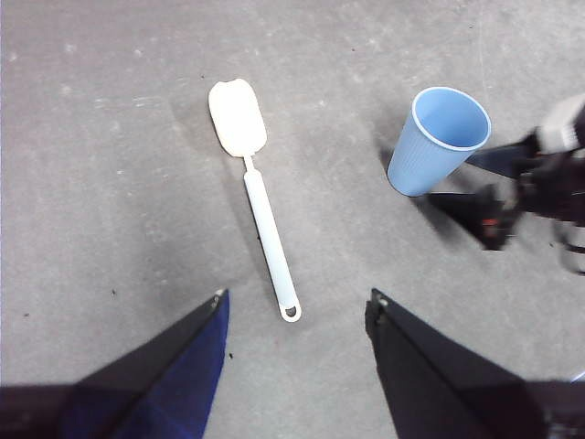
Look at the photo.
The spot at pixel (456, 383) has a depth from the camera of 7.8 centimetres.
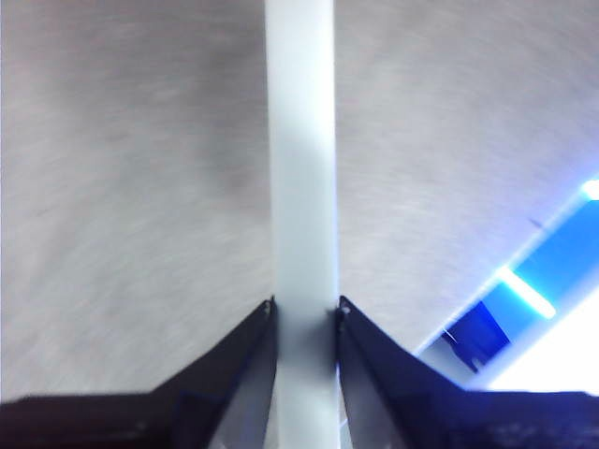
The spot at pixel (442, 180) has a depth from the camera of 26.7 centimetres.
